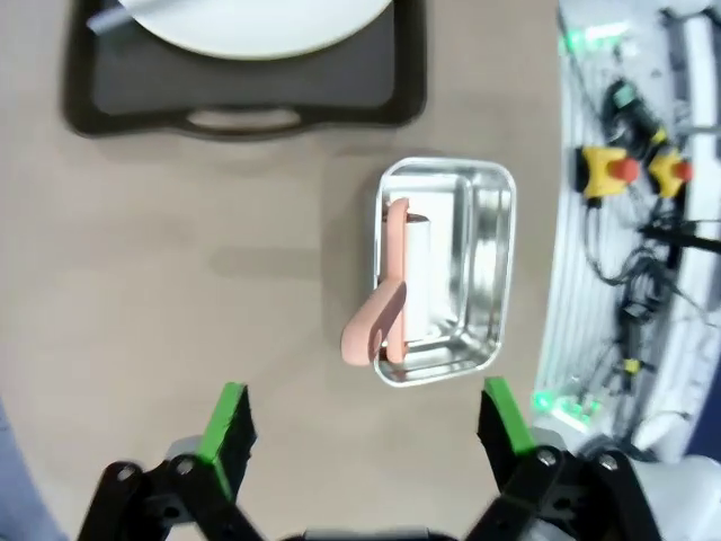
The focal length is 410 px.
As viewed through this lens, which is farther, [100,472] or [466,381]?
[466,381]

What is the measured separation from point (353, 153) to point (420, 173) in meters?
0.061

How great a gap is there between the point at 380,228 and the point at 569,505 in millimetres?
233

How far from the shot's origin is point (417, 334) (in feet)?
1.105

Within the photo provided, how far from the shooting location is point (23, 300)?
264 mm

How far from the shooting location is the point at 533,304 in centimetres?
43.6

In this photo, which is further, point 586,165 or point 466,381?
point 586,165

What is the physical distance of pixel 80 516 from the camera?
318mm

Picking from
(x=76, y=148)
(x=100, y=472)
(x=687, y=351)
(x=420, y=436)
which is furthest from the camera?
(x=687, y=351)

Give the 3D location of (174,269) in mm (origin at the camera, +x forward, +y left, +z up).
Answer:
(306, 148, 6)

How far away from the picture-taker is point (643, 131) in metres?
0.599

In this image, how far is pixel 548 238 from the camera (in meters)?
0.421

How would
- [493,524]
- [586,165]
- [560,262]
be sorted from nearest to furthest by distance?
[493,524] → [586,165] → [560,262]

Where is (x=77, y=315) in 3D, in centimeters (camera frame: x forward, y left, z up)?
(28.4, 23.5, -3.1)

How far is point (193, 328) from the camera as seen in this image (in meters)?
0.321

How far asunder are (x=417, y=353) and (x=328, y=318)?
0.304 ft

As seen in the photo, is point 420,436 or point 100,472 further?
point 420,436

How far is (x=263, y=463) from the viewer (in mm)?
373

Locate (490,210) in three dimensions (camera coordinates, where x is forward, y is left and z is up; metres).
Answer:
(0.350, -0.118, 0.060)

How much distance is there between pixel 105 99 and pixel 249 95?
0.386 ft

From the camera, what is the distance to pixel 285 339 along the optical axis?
350 millimetres

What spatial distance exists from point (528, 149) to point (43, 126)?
453mm

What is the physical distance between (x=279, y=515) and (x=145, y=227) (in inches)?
13.03
